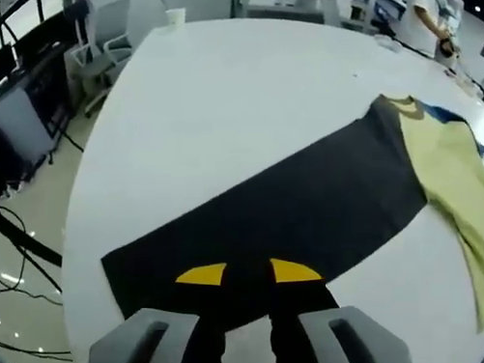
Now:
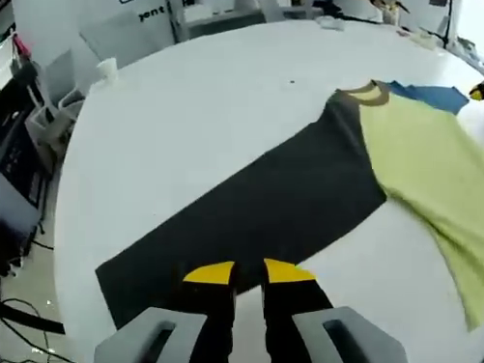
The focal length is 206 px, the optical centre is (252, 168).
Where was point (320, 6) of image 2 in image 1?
[376, 26]
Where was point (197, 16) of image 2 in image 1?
[259, 2]
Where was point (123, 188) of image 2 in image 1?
[184, 113]
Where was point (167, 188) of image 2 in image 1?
[233, 122]
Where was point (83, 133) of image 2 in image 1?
[140, 64]
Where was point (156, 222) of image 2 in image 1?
[217, 146]
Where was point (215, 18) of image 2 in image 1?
[276, 8]
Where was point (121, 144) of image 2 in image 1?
[185, 79]
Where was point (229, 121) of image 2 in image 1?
[296, 89]
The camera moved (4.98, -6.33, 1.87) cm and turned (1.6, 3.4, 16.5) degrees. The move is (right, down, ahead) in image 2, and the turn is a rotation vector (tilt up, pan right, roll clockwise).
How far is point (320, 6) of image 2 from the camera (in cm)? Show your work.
Match in image 1: (376, 26)
Lens distortion: too large to triangulate
Depth ≈ 192.8 cm
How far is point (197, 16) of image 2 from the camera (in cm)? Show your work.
Match in image 1: (259, 2)
Lens distortion: too large to triangulate
Depth ≈ 144.0 cm
